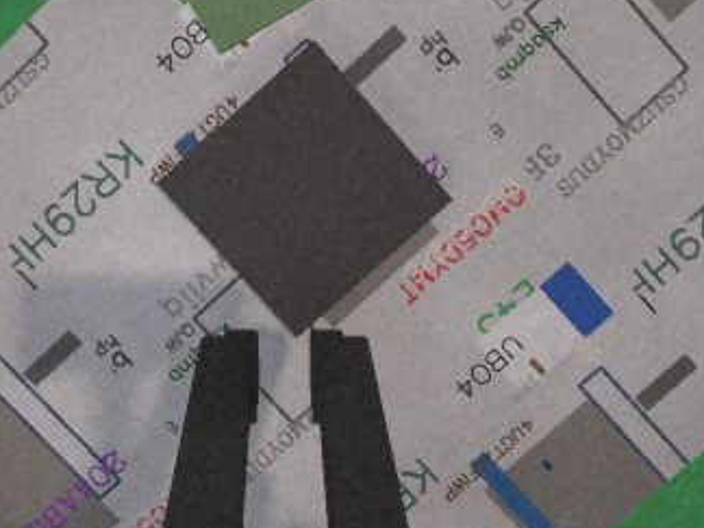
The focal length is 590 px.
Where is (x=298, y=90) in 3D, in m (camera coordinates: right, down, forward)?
(-0.019, -0.060, 0.205)

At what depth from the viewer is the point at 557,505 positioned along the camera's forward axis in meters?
0.236

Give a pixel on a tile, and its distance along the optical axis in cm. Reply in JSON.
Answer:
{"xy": [305, 190], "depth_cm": 20.8}

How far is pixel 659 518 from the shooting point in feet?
0.799

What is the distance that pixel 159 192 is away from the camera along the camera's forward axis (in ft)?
0.684

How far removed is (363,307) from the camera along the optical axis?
22.1cm

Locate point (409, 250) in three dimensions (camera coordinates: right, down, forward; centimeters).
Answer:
(2.0, -0.5, 22.2)

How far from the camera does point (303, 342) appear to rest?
0.219 m

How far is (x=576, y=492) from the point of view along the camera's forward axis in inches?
9.33

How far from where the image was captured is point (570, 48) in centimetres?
22.4

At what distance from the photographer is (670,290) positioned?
0.235 m
